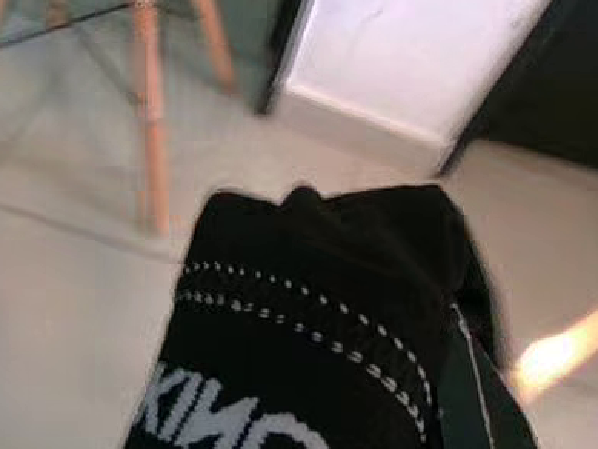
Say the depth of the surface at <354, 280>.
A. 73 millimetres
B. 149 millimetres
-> A
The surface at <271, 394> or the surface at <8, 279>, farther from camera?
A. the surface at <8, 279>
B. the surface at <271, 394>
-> A
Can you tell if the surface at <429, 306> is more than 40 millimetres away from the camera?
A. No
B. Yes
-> B
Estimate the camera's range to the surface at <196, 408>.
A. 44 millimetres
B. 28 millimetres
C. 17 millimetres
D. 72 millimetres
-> D
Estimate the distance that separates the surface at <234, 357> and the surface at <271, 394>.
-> 6 millimetres.
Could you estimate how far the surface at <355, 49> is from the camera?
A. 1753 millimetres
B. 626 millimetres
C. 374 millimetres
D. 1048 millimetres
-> D
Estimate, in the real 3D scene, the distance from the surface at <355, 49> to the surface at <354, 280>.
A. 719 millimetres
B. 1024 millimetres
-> B
